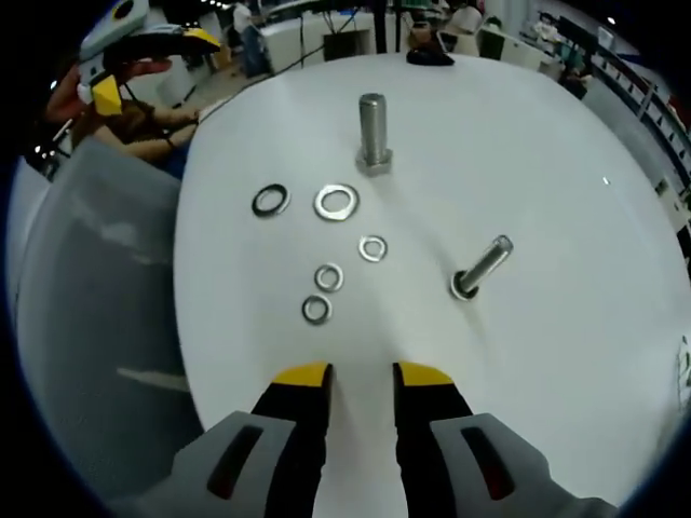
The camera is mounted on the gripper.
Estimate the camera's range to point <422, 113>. It's 21.8cm away.
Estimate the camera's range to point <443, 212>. It's 16.0cm away.
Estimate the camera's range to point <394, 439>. It's 10.2cm away.
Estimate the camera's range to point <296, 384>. It's 8.1cm away.
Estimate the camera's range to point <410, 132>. It's 20.3cm away.
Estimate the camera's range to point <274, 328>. It's 13.6cm away.
